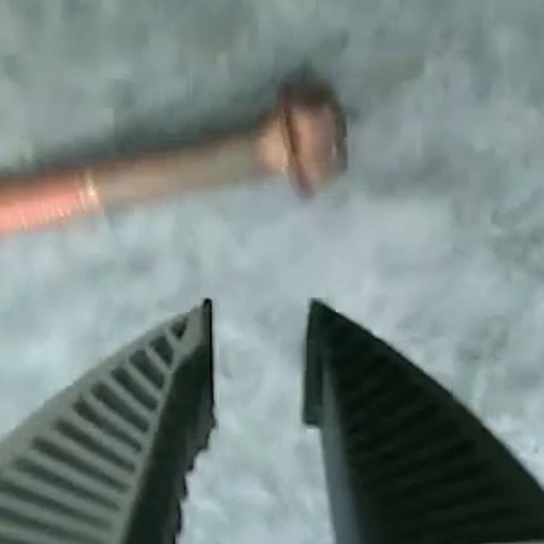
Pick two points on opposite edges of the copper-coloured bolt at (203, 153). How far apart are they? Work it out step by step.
Actual size ≈ 6.0 cm
Endpoints: (24, 177), (343, 135)
Size in pixels = √((343 − 24)² + (177 − 135)²) = 322 px
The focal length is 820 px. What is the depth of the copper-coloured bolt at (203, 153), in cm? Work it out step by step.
Depth = focal length × actual size / size in pixels = 820 × 6.0 / 322 = 15.3 cm
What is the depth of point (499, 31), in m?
0.142
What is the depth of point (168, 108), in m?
0.148
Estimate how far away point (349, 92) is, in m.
0.147
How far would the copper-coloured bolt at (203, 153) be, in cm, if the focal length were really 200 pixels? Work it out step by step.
Depth = focal length × actual size / size in pixels = 200 × 6.0 / 322 = 3.7 cm
